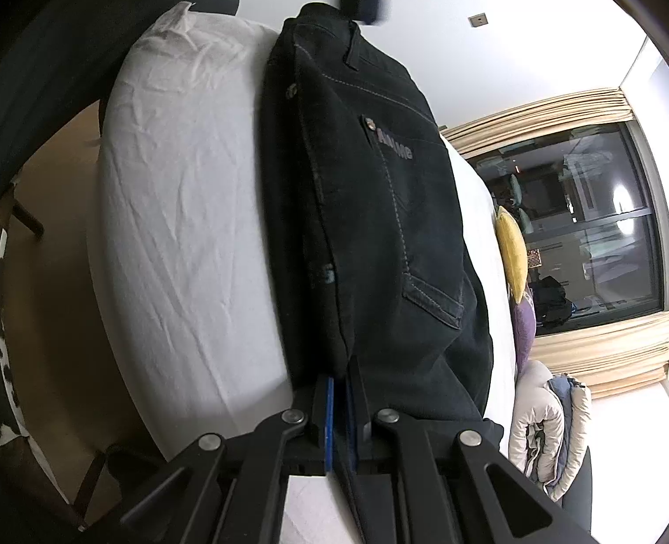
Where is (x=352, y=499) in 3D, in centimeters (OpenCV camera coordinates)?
(1.1, 13.3, 11.9)

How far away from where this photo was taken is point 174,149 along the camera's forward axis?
92 millimetres

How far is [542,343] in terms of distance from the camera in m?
2.149

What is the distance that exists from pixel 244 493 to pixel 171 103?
146 mm

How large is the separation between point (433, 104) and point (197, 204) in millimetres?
2002

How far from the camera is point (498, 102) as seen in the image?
1.421 m

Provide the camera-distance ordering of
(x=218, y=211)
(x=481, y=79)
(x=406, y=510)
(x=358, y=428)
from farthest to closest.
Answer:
(x=481, y=79) → (x=218, y=211) → (x=358, y=428) → (x=406, y=510)

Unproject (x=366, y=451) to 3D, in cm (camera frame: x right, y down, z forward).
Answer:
(0.9, 5.0, 6.4)

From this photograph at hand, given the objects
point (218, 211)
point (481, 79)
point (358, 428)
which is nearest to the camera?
point (358, 428)

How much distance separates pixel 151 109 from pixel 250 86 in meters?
0.061

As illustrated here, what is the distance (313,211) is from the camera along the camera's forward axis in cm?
12.3

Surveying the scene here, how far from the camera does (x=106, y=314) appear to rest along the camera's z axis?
0.240 feet

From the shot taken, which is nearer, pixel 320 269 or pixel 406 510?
pixel 406 510

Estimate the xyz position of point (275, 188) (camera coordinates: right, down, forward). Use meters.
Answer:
(-0.028, -0.040, 0.124)

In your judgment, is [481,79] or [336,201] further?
[481,79]

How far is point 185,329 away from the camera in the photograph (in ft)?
0.289

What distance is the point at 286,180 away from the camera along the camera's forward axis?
0.127m

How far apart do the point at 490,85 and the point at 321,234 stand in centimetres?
188.3

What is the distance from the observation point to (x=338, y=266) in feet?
0.394

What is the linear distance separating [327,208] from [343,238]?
0.65 inches

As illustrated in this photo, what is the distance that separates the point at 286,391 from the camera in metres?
0.113

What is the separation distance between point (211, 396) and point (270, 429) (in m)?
0.035

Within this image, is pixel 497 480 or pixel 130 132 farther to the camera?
pixel 130 132
